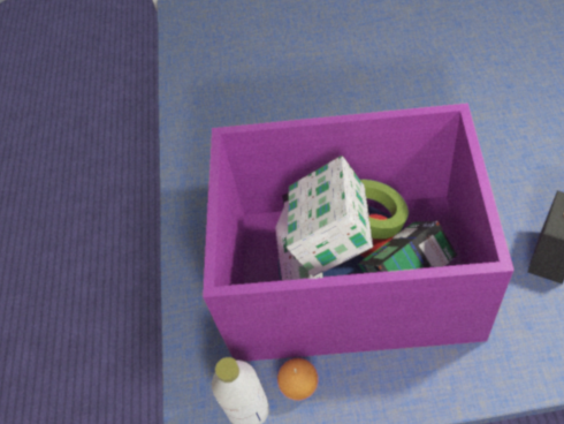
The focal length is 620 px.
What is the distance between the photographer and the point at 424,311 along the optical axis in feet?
2.808

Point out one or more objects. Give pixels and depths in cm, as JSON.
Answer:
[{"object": "bottle", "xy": [239, 393], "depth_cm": 81.5}, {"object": "box", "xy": [327, 218], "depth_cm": 84.0}]

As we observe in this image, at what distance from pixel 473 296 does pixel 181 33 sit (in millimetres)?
983

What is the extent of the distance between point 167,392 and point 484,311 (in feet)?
1.633

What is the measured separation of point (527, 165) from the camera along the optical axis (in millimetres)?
1136

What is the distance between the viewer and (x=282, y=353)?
95.7 cm

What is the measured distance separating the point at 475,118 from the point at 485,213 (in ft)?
1.442

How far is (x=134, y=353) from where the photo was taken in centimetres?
188.5

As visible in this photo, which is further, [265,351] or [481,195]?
[265,351]

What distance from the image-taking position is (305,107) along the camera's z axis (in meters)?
1.293

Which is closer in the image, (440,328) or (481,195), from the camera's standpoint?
(481,195)

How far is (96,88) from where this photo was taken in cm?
261.8

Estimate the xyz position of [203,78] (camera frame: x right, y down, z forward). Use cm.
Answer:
(-17.3, -29.3, 138.2)

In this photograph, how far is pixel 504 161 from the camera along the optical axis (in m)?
1.147

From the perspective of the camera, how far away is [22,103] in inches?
103.02

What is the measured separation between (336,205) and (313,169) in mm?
208

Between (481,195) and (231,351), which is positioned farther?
(231,351)

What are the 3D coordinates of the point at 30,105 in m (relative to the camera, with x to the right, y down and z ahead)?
(-1.030, -0.436, 2.603)
